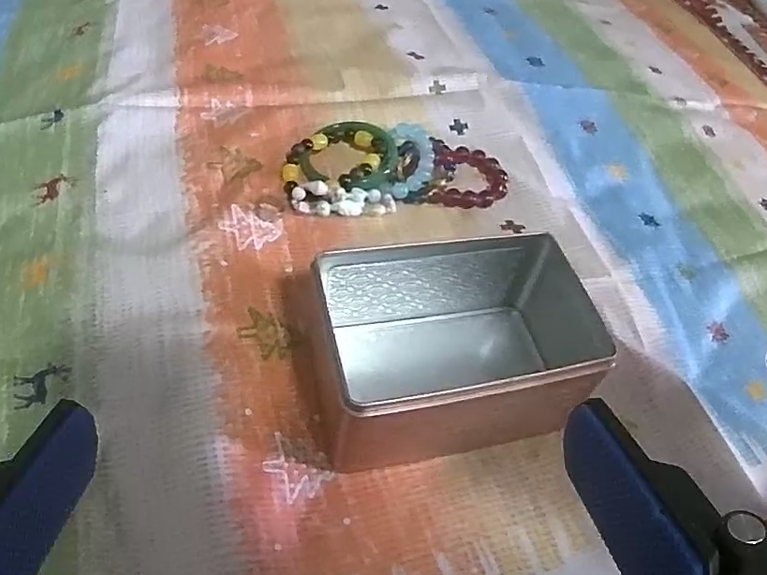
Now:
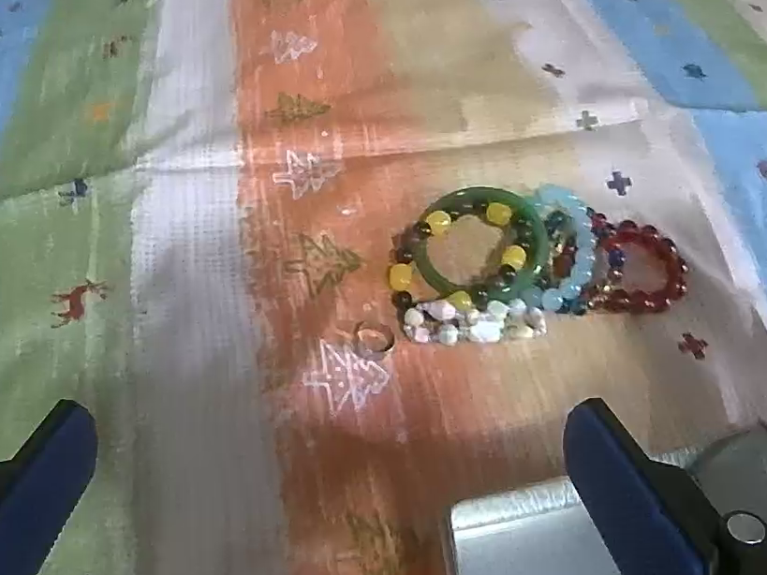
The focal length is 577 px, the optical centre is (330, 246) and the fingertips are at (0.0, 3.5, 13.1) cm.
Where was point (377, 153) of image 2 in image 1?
[278, 103]
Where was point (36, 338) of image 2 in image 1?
[18, 214]
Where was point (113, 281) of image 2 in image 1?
[81, 175]
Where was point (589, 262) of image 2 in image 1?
[429, 168]
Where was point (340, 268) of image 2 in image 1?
[247, 169]
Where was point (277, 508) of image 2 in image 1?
[198, 299]
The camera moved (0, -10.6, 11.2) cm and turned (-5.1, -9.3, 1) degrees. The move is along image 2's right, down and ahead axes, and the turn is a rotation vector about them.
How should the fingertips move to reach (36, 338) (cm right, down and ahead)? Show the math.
Match in image 1: (18, 214)
Lens distortion: too large to triangulate
Depth: about 28.3 cm
Right of the camera: about -16.0 cm
Down from the camera: about 5.0 cm
From the fingertips = (right, down, depth) - fingertips = (-16.0, 5.0, 28.3) - (0.0, 3.5, 13.1) = (-16.0, 1.5, 15.2) cm
Would closing now pinch that exact spot? no
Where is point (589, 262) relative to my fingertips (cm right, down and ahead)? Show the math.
Match in image 1: (429, 168)
Lens distortion: significant, but it mostly cancels in the depth
Corrected for the turn = (429, 168) rotated by (5.1, 9.3, -1) degrees = (530, 108)
Disparity in y = 108 - 262 = -154 px
Pixels from centre = 108 - 246 = -138 px
Depth = (focal length * move down - pixels from centre * move ahead) / disparity = (577 * (-10.6) - (-138) * 11.2) / (-154) = (-6116.2 - (-1545.6)) / (-154) = -4570.6 / (-154) = 29.7 cm
Right of the camera: about 14.3 cm
Down from the camera: about 0.9 cm
From the fingertips = (right, down, depth) - fingertips = (14.3, 0.9, 29.7) - (0.0, 3.5, 13.1) = (14.3, -2.6, 16.6) cm
Would closing now pinch that exact spot? no
